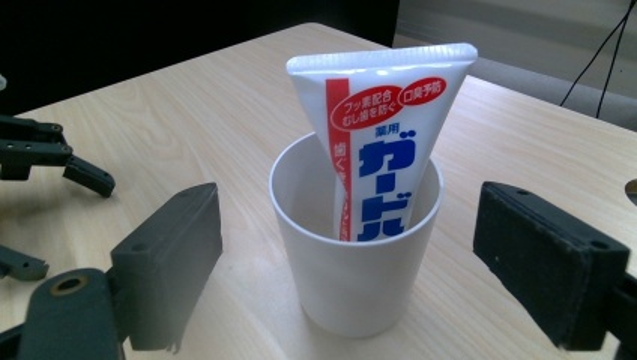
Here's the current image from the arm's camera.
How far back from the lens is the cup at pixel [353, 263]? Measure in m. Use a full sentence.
The cup at pixel [353, 263] lies at roughly 0.125 m from the camera.
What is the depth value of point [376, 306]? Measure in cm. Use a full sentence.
Relative to the camera, point [376, 306] sits at a depth of 15.6 cm.
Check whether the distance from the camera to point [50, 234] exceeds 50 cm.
No
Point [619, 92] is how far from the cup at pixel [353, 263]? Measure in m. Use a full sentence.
In the real scene, the cup at pixel [353, 263] and point [619, 92] are separated by 1.448 m, point to point.
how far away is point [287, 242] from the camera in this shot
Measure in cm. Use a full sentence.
The depth of point [287, 242] is 14.4 cm.
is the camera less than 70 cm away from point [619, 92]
No
